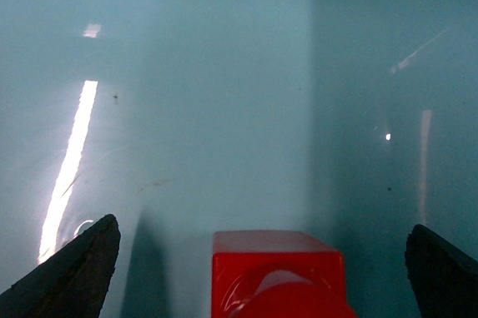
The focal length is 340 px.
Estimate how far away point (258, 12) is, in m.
0.125
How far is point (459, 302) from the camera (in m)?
0.076
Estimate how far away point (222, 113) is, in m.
0.118
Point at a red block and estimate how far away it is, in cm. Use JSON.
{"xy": [271, 274], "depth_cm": 7.6}
